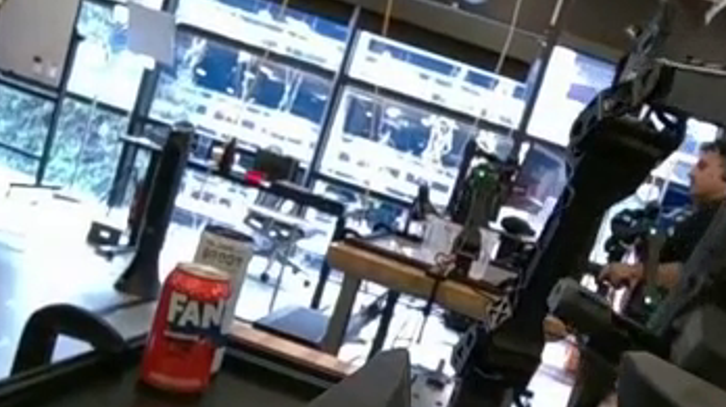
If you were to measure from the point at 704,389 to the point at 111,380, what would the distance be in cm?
78.1

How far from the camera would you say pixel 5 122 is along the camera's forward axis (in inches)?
183.75

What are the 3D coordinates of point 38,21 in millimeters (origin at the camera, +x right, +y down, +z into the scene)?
(-1990, -1112, 4598)

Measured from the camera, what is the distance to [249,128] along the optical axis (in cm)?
470.2

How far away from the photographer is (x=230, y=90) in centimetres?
473.2

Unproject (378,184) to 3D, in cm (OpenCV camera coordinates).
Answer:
(12.1, -11.8, 458.0)

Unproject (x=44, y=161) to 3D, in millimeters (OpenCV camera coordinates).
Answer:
(-1999, -249, 4620)

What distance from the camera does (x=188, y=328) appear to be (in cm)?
77.2

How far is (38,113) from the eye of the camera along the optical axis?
183.10 inches

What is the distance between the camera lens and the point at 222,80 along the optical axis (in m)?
4.744

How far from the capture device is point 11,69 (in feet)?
15.094

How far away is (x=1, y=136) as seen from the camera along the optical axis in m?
4.667

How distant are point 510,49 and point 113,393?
170.93 inches

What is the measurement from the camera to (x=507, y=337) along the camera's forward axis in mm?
715
